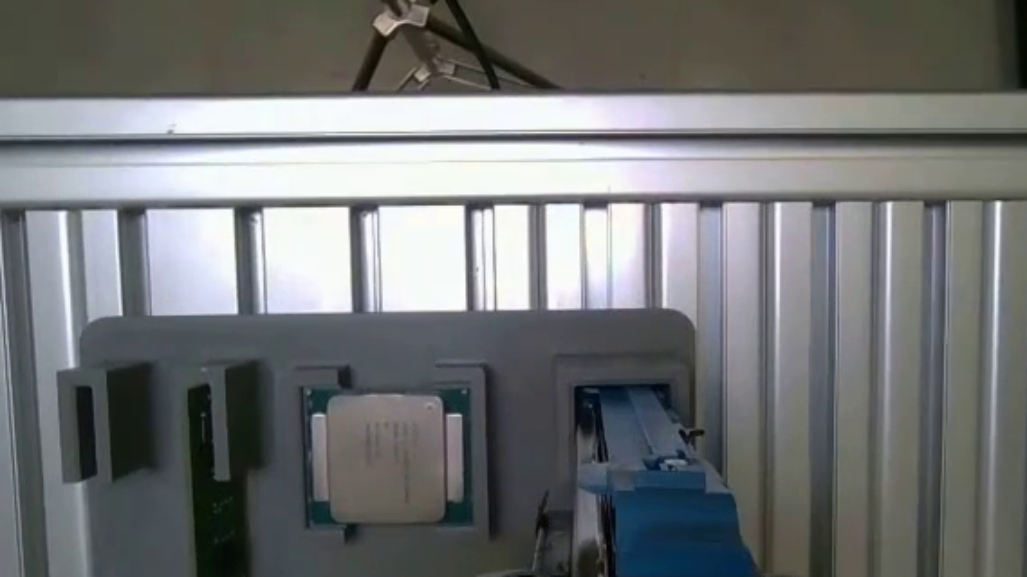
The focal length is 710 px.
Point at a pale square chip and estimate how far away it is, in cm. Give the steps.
Location: (387, 437)
Edges: (386, 395), (386, 522)
Apparent span = 522 - 395 = 127 px
Physical span: about 4.2 cm
Depth = focal length * physical span / apparent span = 710 * 4.2 / 127 = 23.5 cm
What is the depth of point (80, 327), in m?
0.24
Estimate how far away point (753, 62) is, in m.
1.02
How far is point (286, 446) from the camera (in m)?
0.24
